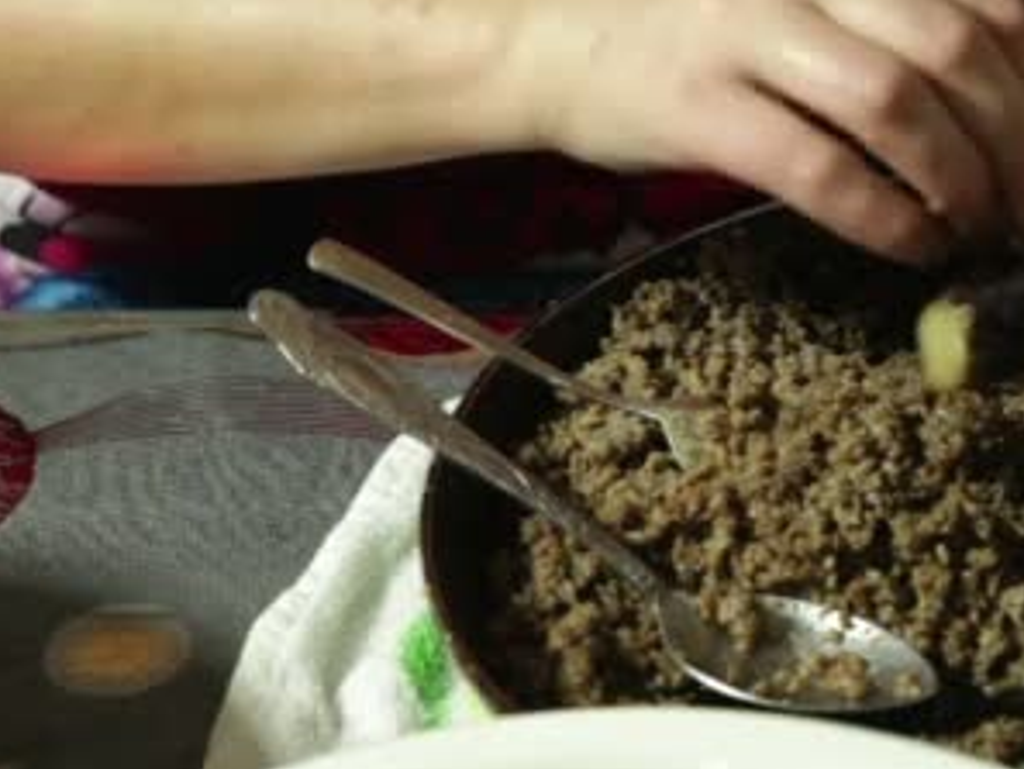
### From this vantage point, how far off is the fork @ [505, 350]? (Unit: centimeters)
77.7 cm

